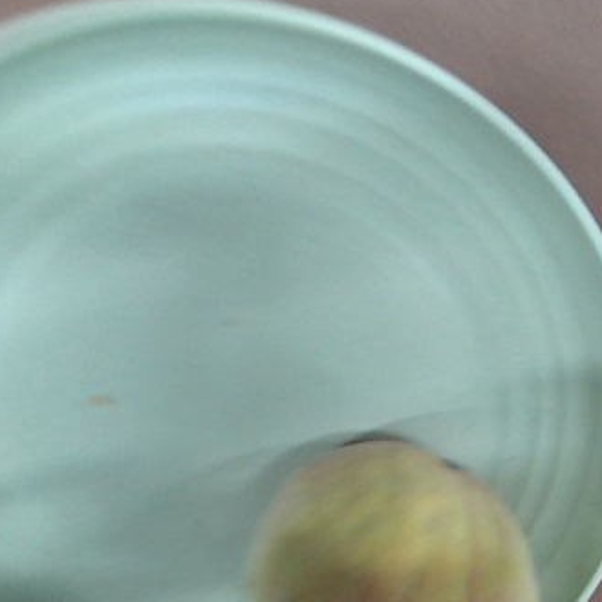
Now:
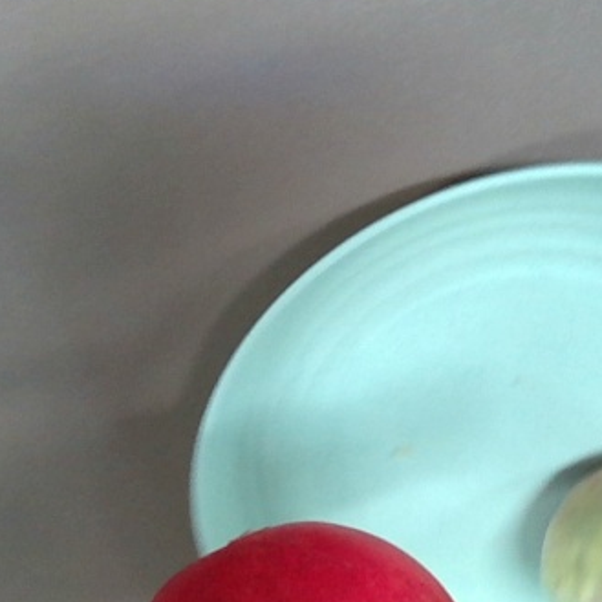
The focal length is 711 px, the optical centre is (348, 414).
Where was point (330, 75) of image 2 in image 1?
out of view
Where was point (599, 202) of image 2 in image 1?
[303, 87]
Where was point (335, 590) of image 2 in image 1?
out of view
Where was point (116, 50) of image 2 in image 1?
out of view
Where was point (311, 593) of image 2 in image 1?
out of view
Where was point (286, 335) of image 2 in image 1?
out of view
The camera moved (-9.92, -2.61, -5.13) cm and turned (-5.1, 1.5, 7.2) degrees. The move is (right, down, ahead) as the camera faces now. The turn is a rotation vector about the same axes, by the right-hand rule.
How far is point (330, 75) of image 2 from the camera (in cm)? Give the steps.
In image 1: out of view, so can't triangulate
Depth by eye ≈ 19.4 cm
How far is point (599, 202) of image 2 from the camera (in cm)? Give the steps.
In image 1: (303, 87)
Lens distortion: small
Without the rotation = (303, 87) rotated by (5.1, -1.5, -7.2) degrees = (235, 16)
Disparity in x = 235 − 599 = -364 px
Pixels from centre = 235 − 348 = -113 px
Depth = (focal length × move right − pixels from centre × move ahead) / disparity = (711 × (-9.92) − (-113) × (-5.13)) / (-364) = (-7053.12 − 579.69) / (-364) = -7632.81 / (-364) = 21.0 cm
